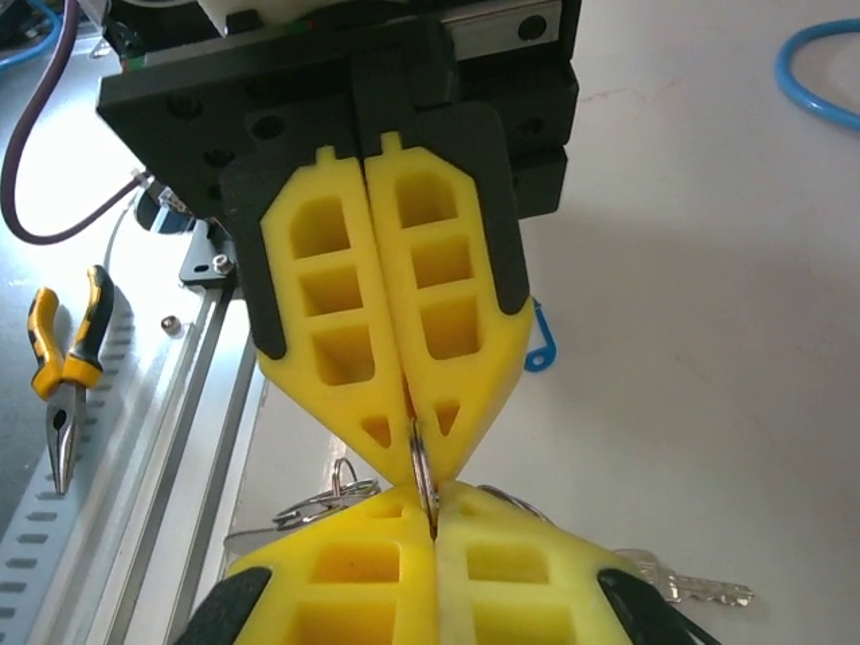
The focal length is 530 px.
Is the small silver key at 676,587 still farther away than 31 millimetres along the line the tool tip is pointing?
Yep
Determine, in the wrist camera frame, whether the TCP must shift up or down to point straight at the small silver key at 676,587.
Down
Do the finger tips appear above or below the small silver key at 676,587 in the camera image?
Above
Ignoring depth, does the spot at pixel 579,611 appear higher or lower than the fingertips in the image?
Lower
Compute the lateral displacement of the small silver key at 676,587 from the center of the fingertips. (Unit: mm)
98 millimetres right
